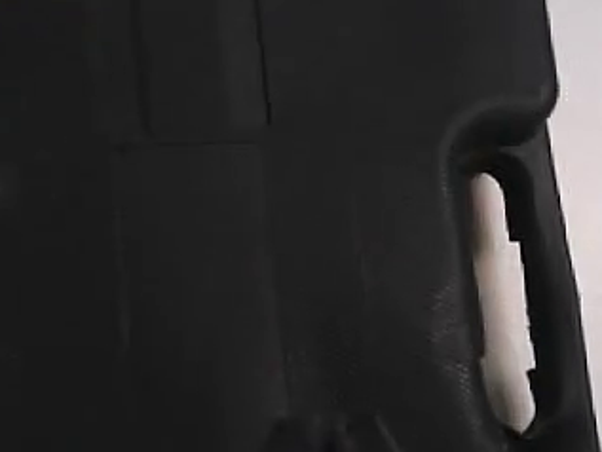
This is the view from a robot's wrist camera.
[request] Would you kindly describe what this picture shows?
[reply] The picture is a close-up of a dark, molded, case-like object with shallow grooves and an elongated handle opening on the right, through which a pale surface can be seen.
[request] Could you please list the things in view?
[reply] A black case-like object with a handle slot, and a pale surface behind it.
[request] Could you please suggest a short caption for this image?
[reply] Close-up of a black molded object with a handle opening.
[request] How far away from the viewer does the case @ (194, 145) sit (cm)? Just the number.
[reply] 28.8
